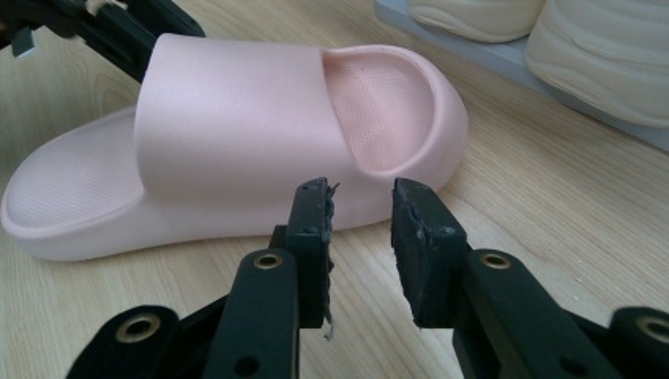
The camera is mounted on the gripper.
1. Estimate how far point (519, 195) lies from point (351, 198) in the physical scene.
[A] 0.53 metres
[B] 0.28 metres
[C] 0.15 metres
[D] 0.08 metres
D
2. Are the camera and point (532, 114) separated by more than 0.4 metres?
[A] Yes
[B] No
B
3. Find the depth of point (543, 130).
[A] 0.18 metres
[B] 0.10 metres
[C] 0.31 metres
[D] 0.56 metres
A
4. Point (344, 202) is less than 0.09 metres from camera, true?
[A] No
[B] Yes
A
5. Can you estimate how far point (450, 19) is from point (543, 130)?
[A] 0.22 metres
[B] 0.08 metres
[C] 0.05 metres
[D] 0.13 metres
B
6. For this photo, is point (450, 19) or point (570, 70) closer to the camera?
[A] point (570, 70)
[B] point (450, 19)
A
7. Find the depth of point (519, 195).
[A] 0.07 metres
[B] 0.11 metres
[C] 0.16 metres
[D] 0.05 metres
C
